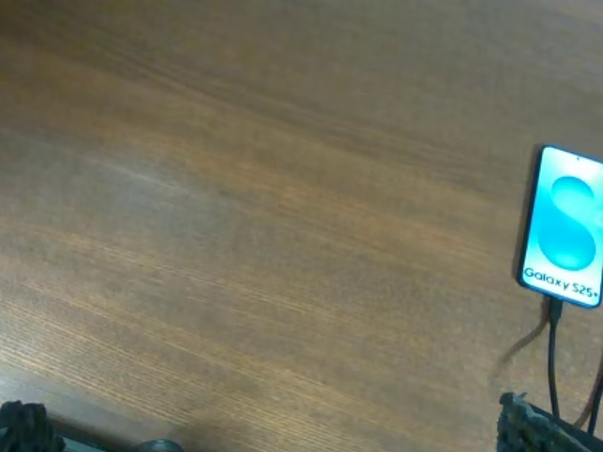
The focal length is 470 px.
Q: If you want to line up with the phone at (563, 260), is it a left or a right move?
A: right
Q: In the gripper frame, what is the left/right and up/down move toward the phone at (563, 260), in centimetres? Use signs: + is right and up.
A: (26.1, -11.6)
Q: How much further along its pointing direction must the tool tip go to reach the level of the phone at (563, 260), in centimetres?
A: 31.7
